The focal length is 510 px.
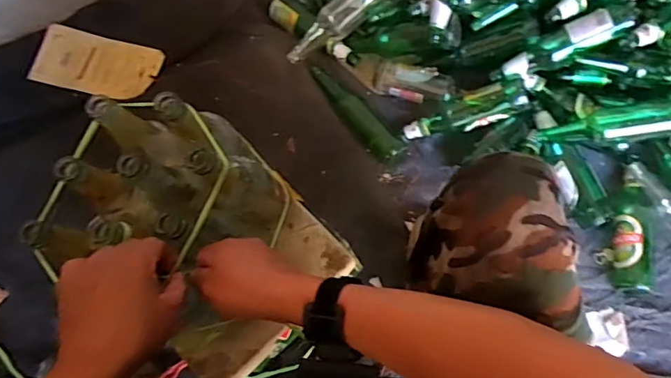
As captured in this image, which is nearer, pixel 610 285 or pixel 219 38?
pixel 610 285

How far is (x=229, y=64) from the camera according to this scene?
1.115 metres

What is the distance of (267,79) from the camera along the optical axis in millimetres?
1092

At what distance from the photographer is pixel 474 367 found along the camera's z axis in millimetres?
355

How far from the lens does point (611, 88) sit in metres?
0.967

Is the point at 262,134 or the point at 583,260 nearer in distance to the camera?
the point at 583,260

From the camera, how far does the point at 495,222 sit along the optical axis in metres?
0.418

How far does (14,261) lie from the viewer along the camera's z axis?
40.48 inches

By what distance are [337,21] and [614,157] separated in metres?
0.603

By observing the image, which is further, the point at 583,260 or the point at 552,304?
the point at 583,260

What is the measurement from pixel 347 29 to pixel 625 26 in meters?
0.513

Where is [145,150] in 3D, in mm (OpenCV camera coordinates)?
(-225, -44, 640)

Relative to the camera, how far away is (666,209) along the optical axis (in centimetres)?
88.0

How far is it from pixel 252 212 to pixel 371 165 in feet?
1.360

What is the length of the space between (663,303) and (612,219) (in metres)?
0.172

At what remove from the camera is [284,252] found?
74.0 centimetres

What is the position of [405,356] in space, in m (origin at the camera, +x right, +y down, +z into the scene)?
(0.055, 0.131, 0.387)

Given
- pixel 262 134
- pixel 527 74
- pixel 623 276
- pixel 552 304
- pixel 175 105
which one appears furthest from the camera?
pixel 262 134

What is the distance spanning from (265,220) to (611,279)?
638mm

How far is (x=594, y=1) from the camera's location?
2.916 feet

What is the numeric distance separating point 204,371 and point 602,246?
0.727m

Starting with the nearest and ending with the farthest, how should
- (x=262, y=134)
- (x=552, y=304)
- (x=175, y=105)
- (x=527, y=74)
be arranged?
(x=552, y=304) → (x=175, y=105) → (x=527, y=74) → (x=262, y=134)

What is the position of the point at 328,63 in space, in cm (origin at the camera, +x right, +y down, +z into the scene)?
(-1.0, -25.6, 107.6)
